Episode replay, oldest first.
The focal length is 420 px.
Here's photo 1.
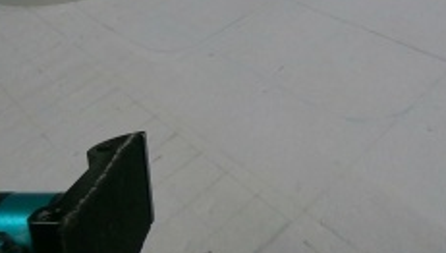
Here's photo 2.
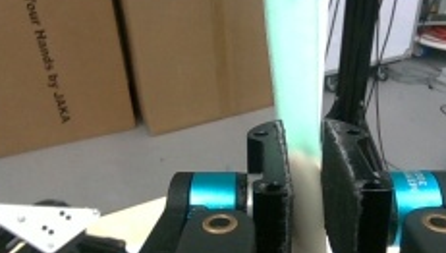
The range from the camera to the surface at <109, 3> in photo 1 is 12.8 inches.
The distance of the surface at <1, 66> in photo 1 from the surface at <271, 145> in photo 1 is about 7.7 inches.
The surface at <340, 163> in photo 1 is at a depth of 6.8 inches.
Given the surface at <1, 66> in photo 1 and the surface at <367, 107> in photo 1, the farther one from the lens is the surface at <1, 66> in photo 1.
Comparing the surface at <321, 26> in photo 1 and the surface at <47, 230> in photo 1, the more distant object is the surface at <321, 26> in photo 1.
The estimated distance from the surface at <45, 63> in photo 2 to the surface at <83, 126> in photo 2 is 11.9 inches.
